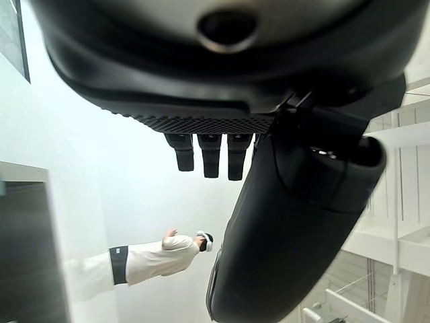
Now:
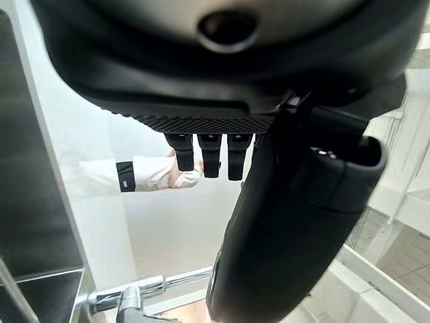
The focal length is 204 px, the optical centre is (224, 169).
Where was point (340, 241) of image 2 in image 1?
on the gripper
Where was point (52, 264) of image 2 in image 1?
out of view
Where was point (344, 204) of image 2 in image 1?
on the gripper
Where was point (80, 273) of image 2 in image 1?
out of view
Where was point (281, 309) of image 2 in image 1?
on the gripper
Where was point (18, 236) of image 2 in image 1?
out of view
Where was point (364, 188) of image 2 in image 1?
on the gripper
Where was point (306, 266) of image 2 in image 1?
on the gripper
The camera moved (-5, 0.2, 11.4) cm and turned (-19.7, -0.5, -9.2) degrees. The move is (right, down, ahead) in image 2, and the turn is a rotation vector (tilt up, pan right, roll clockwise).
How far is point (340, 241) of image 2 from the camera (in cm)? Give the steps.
In image 1: it moves with the camera, so can't triangulate
Depth ≈ 7.4 cm
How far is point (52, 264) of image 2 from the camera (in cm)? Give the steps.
In image 1: out of view, so can't triangulate
Depth ≈ 32.8 cm
